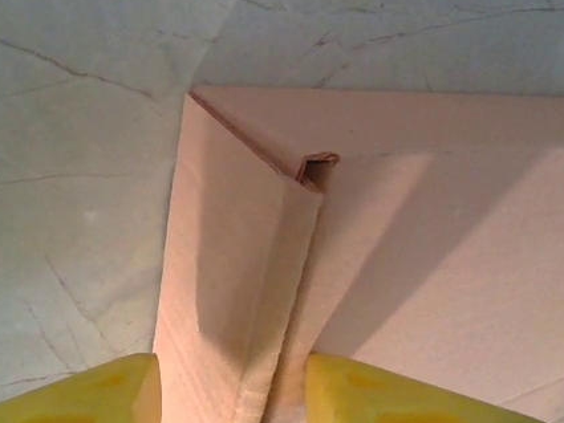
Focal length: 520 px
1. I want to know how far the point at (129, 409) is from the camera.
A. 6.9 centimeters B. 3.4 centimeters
A. 6.9 centimeters
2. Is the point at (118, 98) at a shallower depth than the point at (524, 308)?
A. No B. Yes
B. Yes
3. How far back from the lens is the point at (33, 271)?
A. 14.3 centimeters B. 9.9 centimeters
B. 9.9 centimeters
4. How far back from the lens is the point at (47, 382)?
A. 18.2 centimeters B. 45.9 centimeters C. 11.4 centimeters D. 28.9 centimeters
C. 11.4 centimeters
